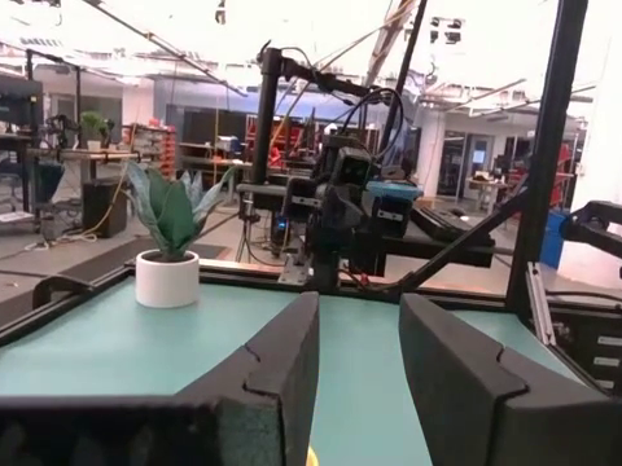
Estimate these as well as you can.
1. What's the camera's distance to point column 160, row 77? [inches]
191.8
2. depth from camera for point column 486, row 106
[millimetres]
4351
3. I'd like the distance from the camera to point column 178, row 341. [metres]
0.498
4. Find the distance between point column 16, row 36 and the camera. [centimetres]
459.3
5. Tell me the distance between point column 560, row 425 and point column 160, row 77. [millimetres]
5446
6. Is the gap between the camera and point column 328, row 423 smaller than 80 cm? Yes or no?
yes
